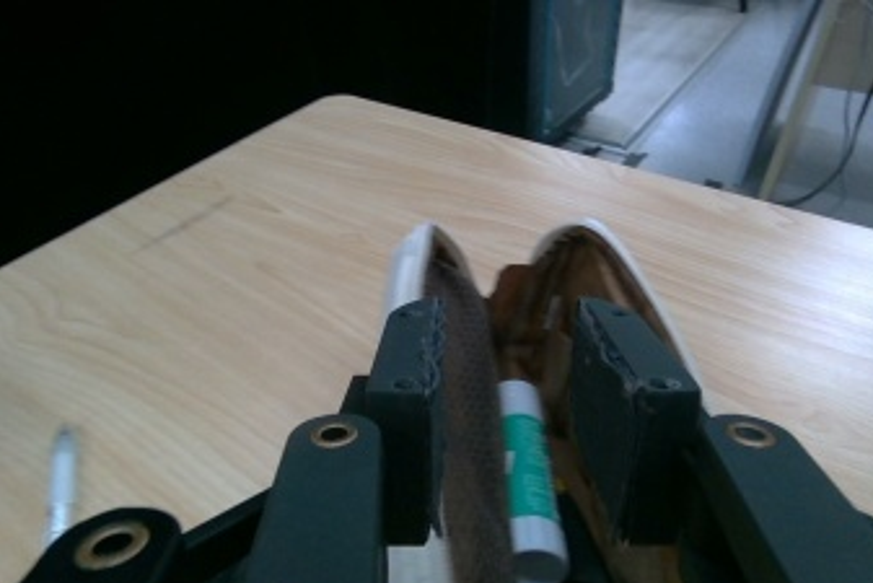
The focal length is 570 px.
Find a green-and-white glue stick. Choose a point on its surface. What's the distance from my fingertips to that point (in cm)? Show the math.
Where the fingertips would meet: at (507, 343), depth ~ 11.2 cm
Green-and-white glue stick: at (524, 478), depth ~ 21.1 cm
Ahead = object depth - fingertip depth = 21.1 - 11.2 = 9.9 cm
Right of the fingertips ~ 1.4 cm
Down from the fingertips ~ 5.6 cm
Straight-line distance = sqrt(ahead**2 + right**2 + down**2) = sqrt(9.9**2 + 1.4**2 + 5.6**2) = 11.5 cm
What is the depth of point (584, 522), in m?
0.218
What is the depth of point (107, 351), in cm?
33.7
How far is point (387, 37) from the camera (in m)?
1.216
